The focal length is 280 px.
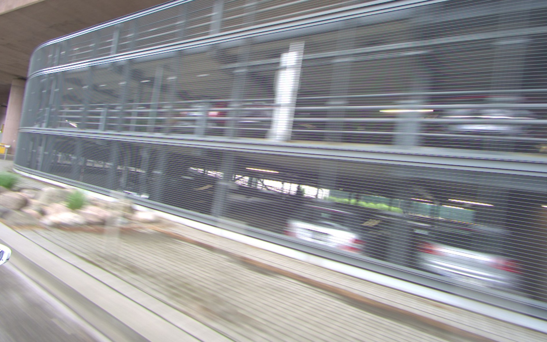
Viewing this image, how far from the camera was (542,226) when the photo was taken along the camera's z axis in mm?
7929

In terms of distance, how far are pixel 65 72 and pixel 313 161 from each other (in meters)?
11.9

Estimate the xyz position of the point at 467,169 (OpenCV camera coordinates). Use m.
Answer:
(2.84, -0.13, 4.14)

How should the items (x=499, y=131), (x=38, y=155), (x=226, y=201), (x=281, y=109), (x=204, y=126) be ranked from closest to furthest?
(x=499, y=131)
(x=281, y=109)
(x=226, y=201)
(x=204, y=126)
(x=38, y=155)

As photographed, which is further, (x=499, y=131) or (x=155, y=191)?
(x=155, y=191)

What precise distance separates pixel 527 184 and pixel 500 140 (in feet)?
2.33

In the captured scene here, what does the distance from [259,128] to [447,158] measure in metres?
3.75

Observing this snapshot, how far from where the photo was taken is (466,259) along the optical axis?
207 inches

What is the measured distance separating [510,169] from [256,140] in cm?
456

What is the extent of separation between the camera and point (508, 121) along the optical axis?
13.5ft

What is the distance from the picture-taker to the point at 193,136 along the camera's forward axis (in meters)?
7.51

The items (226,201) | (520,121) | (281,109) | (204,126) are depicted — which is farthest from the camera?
(204,126)

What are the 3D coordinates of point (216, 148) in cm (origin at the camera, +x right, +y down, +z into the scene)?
(-140, -70, 677)

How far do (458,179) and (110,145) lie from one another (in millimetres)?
9847

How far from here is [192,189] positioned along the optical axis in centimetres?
703

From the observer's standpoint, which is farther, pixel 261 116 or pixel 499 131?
pixel 261 116

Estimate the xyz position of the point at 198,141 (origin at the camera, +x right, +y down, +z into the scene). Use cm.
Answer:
(-193, -91, 715)

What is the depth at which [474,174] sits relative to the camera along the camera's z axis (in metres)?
4.39

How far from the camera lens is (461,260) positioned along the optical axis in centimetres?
534

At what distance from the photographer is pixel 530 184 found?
408 cm

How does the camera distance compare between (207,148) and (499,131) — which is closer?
(499,131)

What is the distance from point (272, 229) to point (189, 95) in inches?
218

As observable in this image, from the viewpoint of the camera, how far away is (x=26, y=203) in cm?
581
